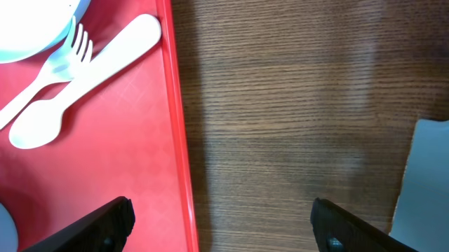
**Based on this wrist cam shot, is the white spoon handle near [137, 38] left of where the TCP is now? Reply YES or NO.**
YES

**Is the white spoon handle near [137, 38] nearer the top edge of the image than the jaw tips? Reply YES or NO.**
YES

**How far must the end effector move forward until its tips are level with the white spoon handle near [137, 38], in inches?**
3.7 inches

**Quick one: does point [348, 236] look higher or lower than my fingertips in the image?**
lower

